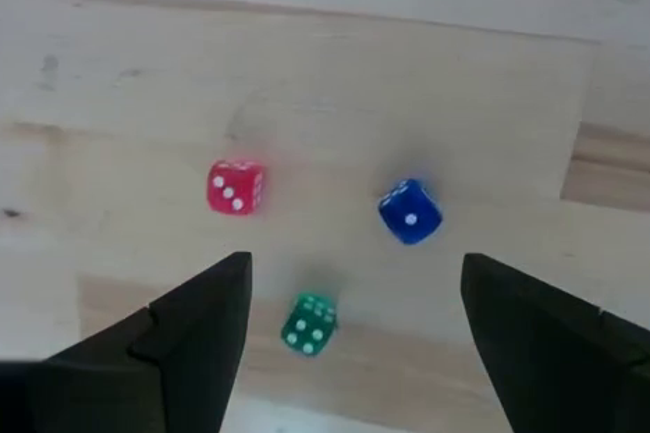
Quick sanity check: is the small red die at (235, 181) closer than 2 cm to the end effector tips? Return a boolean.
False
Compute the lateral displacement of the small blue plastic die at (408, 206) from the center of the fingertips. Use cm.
Right 1.5 cm.
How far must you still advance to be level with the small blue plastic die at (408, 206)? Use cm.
Around 2.1 cm.
